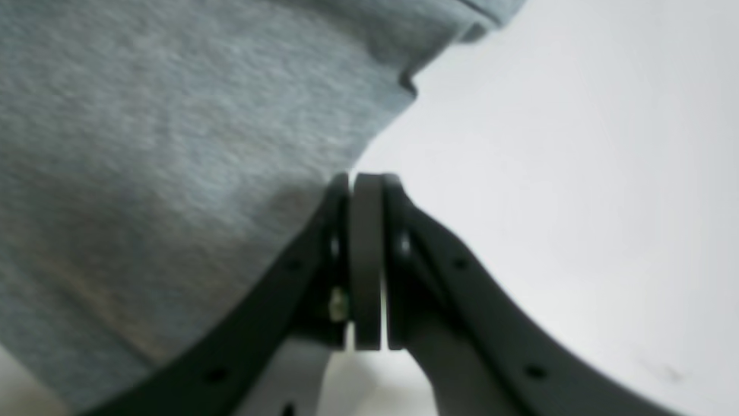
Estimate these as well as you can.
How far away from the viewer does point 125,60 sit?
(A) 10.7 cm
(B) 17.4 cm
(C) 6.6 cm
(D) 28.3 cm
(B) 17.4 cm
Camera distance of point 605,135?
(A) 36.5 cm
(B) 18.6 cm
(B) 18.6 cm
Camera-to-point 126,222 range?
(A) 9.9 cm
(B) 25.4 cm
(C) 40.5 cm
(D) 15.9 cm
(D) 15.9 cm
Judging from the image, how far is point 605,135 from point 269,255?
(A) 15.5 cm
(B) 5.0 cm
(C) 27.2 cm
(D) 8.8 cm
(A) 15.5 cm
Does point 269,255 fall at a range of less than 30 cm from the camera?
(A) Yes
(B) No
(A) Yes
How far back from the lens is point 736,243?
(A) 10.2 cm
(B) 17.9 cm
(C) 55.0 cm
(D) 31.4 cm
(B) 17.9 cm
